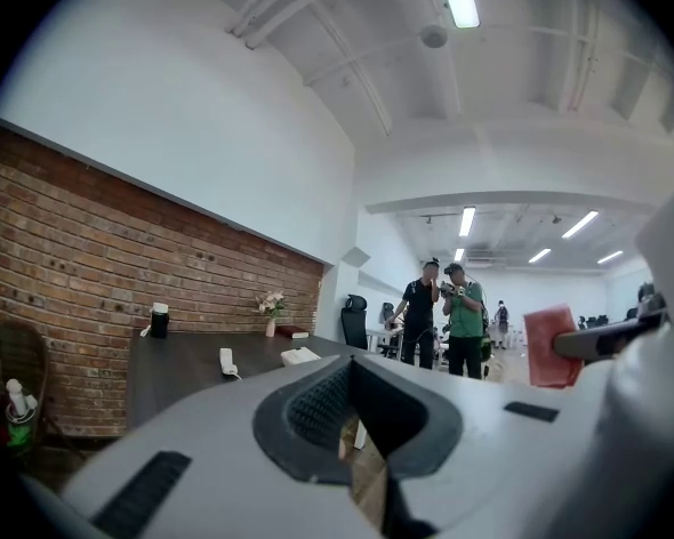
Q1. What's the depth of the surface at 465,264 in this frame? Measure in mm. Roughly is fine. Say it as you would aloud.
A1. Four thousand seven hundred twenty-two millimetres

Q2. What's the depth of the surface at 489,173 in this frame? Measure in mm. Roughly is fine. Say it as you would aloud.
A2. One thousand one hundred fifteen millimetres

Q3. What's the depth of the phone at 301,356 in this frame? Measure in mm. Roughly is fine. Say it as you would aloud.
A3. Six hundred ninety-one millimetres

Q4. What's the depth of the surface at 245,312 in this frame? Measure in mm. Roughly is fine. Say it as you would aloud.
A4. One thousand one hundred three millimetres

